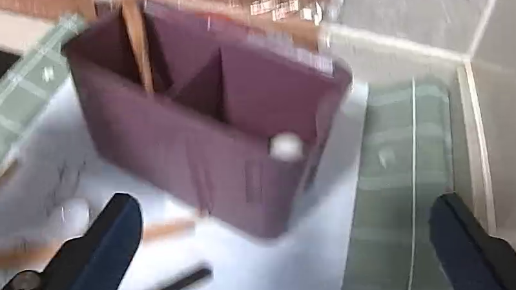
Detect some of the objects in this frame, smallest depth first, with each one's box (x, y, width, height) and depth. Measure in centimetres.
1. wooden chopstick: [121, 0, 33, 95]; 29.0 cm
2. purple plastic storage box: [63, 3, 289, 235]; 29.6 cm

